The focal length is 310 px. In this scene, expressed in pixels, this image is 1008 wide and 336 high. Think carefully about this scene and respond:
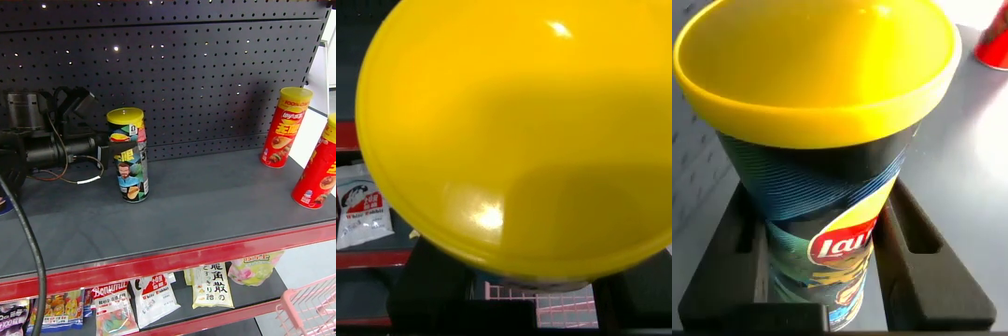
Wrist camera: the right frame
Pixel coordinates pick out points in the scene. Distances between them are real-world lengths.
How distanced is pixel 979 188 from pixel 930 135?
0.076 meters

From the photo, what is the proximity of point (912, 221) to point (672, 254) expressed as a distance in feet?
0.736

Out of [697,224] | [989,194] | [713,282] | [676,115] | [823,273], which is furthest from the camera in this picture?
[989,194]

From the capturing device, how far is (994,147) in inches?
13.52

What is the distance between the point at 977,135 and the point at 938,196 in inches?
3.92

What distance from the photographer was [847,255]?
95 millimetres

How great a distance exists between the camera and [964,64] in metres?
0.439

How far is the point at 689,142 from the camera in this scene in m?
0.228

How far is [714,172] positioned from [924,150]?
0.214 metres

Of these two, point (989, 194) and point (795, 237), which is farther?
point (989, 194)

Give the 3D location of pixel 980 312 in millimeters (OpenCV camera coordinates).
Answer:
(29, 31, 69)

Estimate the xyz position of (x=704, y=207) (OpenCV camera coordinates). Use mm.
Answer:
(-126, 37, 267)

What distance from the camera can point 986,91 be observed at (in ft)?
1.320

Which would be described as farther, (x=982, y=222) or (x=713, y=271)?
(x=982, y=222)

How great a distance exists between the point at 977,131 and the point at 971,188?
8.2 cm

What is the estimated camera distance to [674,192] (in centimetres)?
23.0

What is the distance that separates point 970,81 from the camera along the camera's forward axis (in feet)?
1.361

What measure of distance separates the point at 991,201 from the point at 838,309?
0.726 feet

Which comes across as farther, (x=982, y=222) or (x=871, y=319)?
(x=982, y=222)

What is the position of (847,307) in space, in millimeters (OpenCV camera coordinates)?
(3, 60, 130)

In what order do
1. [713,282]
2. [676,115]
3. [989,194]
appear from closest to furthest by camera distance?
[713,282] → [676,115] → [989,194]

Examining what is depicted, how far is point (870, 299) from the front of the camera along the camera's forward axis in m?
0.233

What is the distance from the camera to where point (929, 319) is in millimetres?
66
